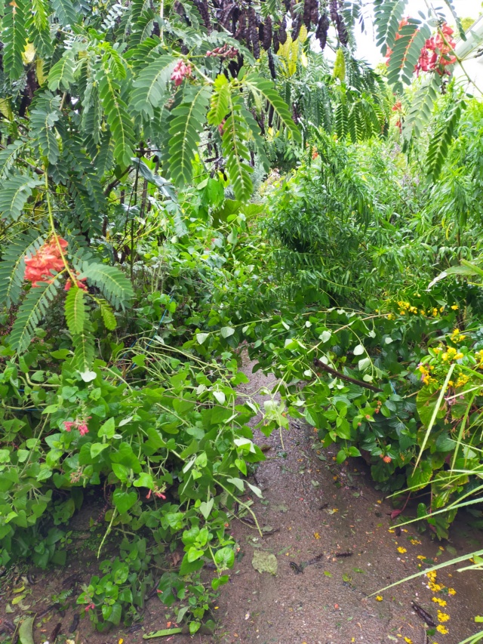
Width of the hanging seed pod at x=253, y=32 please.
approx. 19 millimetres
How long would a straight line from the green foliage at x=186, y=133 to the hanging seed pod at x=253, y=32 be?
approx. 568 millimetres
Compare the depth of the red flower at x=45, y=262 and the hanging seed pod at x=253, y=32; which is closer to the camera?
the red flower
Estimate the actual length of the hanging seed pod at x=253, y=32.
approx. 106 millimetres
